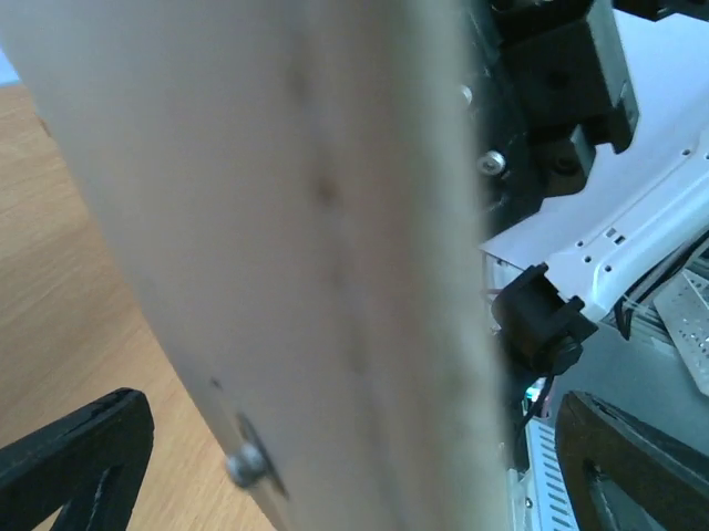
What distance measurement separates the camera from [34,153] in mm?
514

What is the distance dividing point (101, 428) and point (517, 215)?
0.118 m

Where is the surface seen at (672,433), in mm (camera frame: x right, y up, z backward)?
(412, -219, -550)

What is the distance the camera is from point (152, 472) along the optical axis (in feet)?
0.979

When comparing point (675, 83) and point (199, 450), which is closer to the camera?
point (199, 450)

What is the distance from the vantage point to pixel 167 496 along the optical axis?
0.956 feet

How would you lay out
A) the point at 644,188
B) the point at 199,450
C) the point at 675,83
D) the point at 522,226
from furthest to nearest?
the point at 522,226
the point at 675,83
the point at 644,188
the point at 199,450

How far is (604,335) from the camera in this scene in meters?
0.675

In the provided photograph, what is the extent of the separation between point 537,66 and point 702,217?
0.327m

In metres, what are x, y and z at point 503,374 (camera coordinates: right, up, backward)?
(0.160, -0.118, -0.453)

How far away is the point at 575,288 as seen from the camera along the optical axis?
0.389 meters

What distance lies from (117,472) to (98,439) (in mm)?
12

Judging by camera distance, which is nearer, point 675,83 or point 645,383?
point 675,83

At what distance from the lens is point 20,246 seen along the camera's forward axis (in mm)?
403

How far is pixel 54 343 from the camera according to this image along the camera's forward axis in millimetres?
344

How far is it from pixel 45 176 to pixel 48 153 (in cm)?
5.2

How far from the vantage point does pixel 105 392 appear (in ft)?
1.081

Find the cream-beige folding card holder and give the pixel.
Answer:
(300,245)
